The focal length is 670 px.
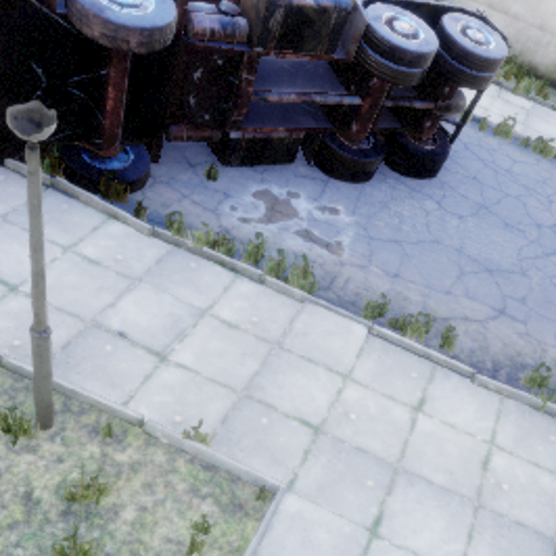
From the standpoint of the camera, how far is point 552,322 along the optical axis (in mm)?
10322

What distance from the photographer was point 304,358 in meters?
8.49

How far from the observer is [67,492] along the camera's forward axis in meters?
6.15

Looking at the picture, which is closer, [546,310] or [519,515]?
[519,515]

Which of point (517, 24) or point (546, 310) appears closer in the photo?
point (546, 310)

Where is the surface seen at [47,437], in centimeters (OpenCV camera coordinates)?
(-228, 165, 682)

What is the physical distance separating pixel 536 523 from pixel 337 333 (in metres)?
3.47

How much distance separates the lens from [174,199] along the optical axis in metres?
10.7

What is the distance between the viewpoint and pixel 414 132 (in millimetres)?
12931

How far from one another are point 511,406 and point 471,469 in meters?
1.42

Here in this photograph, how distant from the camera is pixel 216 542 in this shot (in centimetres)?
622

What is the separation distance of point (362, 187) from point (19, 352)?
271 inches

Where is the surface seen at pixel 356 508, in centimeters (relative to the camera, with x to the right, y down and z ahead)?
(85, 249, 682)

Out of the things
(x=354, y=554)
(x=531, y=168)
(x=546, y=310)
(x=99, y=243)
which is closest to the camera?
(x=354, y=554)

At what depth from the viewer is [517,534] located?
6.94 meters

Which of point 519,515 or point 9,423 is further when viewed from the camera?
point 519,515

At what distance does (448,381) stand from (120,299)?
4368mm

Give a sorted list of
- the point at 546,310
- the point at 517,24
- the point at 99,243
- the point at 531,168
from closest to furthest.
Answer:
the point at 99,243, the point at 546,310, the point at 531,168, the point at 517,24

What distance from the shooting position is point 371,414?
26.1ft

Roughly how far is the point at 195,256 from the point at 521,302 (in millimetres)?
5228

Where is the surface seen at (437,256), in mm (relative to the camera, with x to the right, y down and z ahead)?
(2716, -306, 11108)

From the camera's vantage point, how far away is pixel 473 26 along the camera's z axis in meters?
11.9

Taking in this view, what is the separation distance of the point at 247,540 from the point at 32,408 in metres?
2.62
